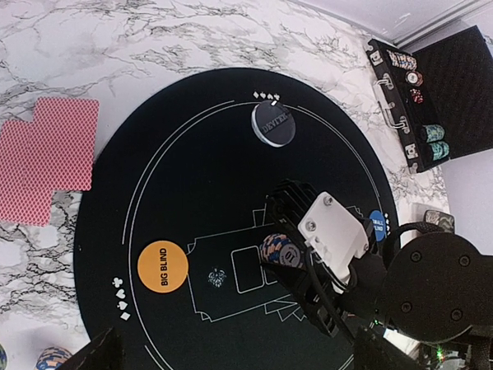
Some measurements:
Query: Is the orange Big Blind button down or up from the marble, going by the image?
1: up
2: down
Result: 2
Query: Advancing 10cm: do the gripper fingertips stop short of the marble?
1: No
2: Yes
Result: 2
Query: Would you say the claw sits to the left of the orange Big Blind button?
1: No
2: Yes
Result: 1
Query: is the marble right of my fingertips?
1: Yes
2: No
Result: 2
